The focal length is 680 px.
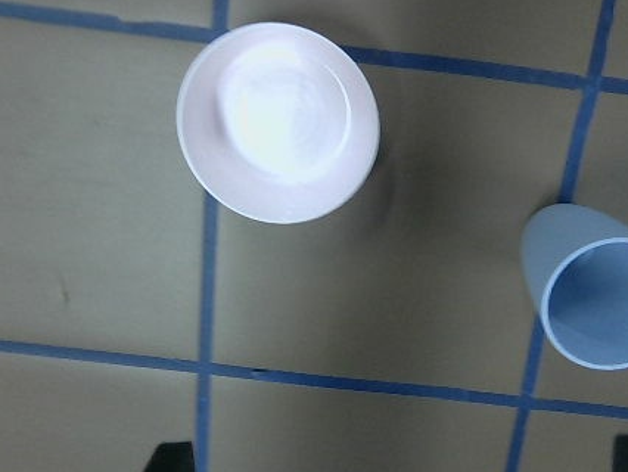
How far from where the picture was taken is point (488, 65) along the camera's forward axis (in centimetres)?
42.8

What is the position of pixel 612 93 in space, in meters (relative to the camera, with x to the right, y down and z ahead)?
(0.192, -0.092, 0.429)

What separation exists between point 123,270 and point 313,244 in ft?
0.450

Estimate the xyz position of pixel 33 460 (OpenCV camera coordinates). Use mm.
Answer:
(-219, 176, 553)

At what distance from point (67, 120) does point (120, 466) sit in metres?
0.274

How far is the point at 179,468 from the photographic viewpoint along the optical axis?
0.446 ft

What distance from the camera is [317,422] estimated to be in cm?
52.7

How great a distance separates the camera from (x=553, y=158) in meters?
0.447

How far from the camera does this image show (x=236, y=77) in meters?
0.433

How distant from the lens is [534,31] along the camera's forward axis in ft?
1.376

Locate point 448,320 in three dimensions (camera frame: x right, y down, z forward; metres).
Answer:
(0.097, 0.061, 0.491)

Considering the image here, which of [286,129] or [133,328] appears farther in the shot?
[133,328]

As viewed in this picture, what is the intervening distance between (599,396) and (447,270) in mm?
154

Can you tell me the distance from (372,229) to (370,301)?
0.055 meters

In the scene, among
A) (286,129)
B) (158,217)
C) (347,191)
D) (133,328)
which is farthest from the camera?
(133,328)

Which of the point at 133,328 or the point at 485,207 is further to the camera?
the point at 133,328

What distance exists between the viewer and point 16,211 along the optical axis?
1.587 ft

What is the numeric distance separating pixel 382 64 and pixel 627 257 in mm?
194

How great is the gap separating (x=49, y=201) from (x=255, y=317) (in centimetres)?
16.4

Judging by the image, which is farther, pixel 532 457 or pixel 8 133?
pixel 532 457

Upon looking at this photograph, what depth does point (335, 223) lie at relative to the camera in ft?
1.547

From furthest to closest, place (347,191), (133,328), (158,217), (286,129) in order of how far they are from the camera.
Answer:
(133,328), (158,217), (286,129), (347,191)

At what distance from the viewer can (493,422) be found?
51.8cm
